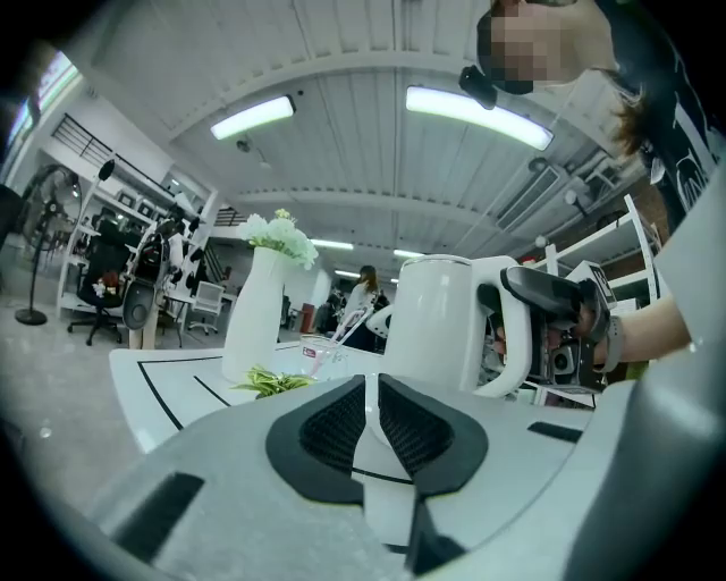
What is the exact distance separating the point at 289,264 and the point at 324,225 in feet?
12.799

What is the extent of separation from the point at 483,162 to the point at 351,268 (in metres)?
3.950

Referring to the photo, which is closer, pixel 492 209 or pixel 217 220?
pixel 492 209

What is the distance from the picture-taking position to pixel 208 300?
91.11 inches

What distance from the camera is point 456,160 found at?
160.8cm

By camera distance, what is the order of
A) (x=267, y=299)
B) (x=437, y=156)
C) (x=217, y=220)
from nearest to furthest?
(x=267, y=299)
(x=437, y=156)
(x=217, y=220)

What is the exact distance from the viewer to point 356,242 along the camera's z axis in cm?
436.3

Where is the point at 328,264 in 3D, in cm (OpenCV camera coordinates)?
(-119.4, -77.2, 501.5)

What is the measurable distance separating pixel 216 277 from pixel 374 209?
17.882 feet

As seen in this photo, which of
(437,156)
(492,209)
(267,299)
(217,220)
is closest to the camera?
(267,299)

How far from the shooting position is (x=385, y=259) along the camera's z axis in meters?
4.661

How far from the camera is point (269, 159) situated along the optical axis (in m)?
2.017

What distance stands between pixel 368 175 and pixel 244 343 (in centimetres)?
263.5

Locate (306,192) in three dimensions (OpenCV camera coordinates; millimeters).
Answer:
(-1099, -1762, 2725)

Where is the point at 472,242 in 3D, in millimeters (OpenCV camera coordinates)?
(2132, -996, 3138)

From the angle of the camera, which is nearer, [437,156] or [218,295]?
[437,156]

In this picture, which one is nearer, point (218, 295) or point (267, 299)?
point (267, 299)

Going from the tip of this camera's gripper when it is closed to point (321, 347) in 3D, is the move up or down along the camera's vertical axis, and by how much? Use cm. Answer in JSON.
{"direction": "down", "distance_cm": 4.4}

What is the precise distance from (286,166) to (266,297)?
9.611 ft

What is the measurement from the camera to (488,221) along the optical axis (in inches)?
90.81

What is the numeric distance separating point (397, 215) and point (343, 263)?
2445mm

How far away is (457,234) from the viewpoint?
9.977 ft

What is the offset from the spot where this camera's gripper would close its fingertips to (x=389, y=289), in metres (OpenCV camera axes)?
(0.587, -0.075, 4.645)

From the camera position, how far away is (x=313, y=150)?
185.4 centimetres

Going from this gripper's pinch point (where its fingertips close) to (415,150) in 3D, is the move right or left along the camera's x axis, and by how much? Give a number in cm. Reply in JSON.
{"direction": "right", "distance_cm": 54.5}

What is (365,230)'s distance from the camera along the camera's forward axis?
12.282 feet

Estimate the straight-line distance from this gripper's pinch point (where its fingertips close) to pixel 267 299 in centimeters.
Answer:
24.5
